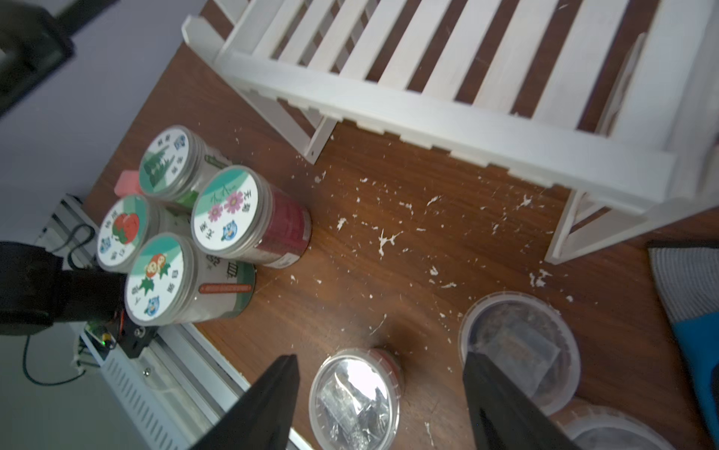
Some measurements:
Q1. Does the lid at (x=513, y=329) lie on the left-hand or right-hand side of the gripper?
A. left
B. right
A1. B

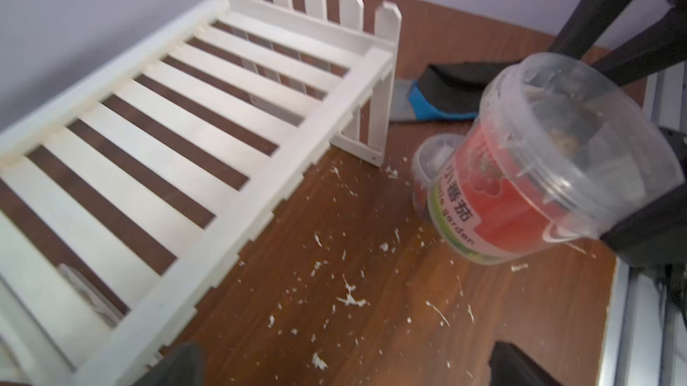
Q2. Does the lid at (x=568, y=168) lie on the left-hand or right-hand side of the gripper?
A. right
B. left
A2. A

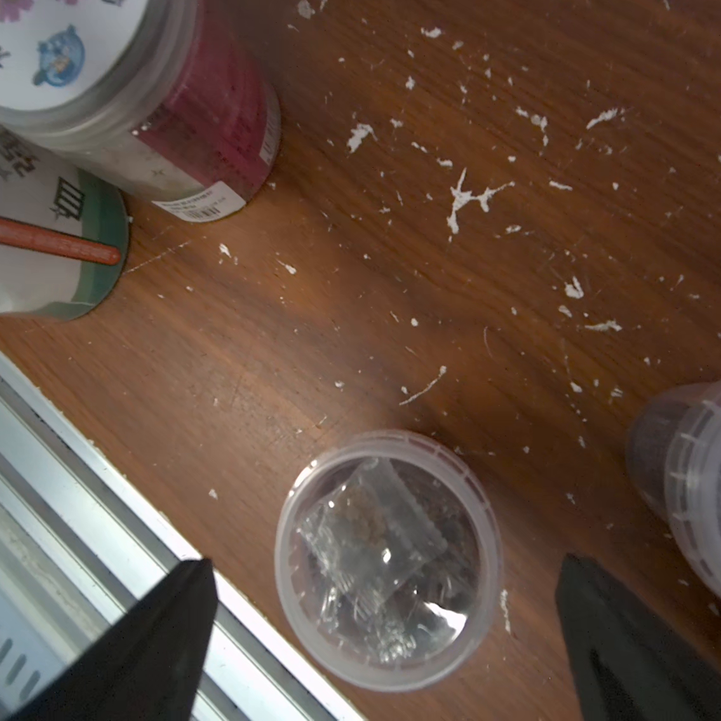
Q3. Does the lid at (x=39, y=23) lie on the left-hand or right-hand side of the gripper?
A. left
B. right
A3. A

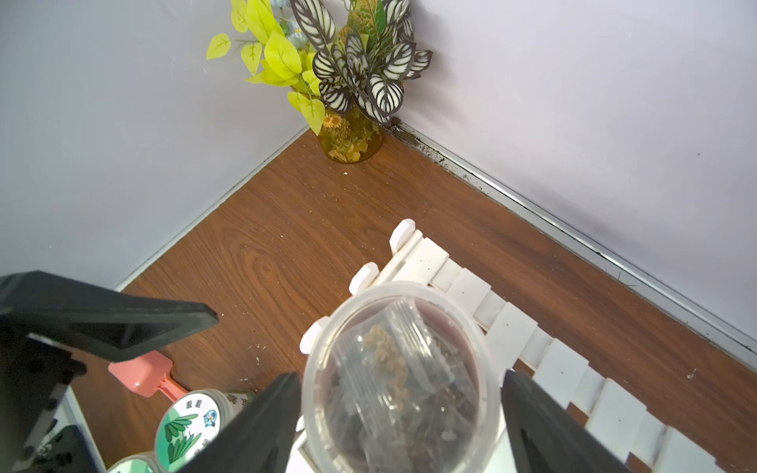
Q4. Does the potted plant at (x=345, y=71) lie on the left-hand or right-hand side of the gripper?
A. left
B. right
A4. A

